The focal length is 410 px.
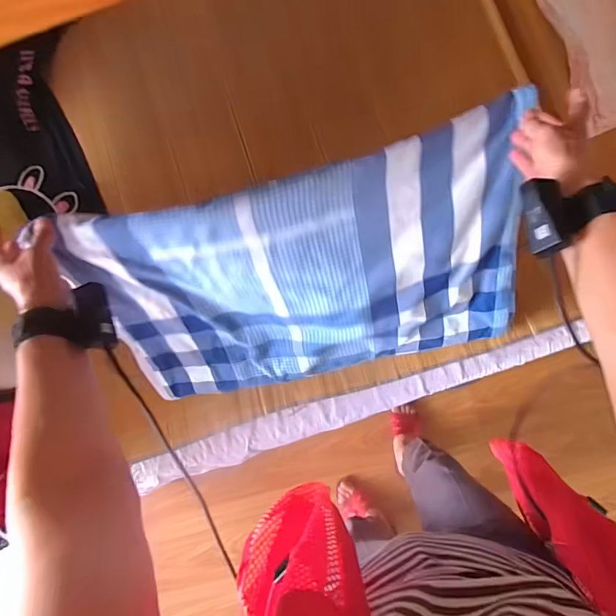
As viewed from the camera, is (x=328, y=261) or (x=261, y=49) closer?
(x=328, y=261)

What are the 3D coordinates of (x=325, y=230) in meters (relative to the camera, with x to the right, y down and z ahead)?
(0.027, -0.119, 0.644)

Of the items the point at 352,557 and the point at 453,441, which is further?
the point at 453,441

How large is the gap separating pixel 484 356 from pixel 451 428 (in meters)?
0.438

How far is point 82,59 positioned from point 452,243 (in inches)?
42.91

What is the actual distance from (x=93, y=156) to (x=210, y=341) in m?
0.675

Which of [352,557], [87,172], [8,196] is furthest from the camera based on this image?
[87,172]

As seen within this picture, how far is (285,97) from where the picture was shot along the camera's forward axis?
1.118 m

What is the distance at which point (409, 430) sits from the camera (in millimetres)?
1157

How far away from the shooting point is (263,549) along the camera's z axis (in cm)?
46.1

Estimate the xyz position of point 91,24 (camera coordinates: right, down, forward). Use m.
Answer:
(-0.546, -0.716, 1.102)

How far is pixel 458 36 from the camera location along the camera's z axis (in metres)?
1.040

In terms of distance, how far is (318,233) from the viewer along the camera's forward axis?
0.645 metres

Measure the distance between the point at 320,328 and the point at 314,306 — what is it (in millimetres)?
72

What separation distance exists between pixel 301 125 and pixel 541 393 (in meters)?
0.974

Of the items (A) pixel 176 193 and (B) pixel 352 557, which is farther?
(A) pixel 176 193

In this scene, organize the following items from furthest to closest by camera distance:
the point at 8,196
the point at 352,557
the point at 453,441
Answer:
the point at 453,441
the point at 8,196
the point at 352,557

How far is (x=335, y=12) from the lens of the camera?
1.110m

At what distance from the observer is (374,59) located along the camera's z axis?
1.095 m

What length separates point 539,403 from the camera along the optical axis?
113.0 centimetres

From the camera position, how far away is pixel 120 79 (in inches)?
45.19

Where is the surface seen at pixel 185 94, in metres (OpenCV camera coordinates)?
(-0.326, -0.571, 1.151)

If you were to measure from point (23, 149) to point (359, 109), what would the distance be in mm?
886
